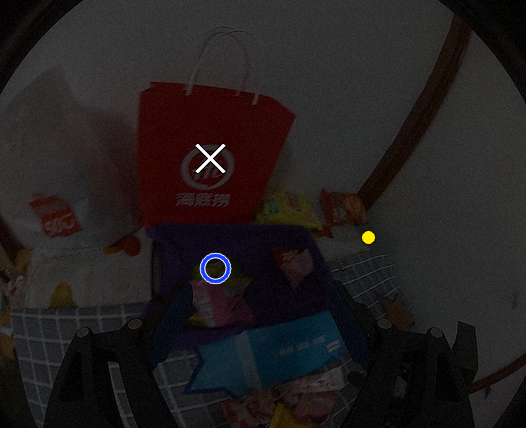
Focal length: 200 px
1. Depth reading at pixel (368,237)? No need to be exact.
28 inches
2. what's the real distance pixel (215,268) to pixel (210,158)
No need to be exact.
7 inches
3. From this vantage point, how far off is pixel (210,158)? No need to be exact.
12 inches
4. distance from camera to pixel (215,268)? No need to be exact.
12 inches
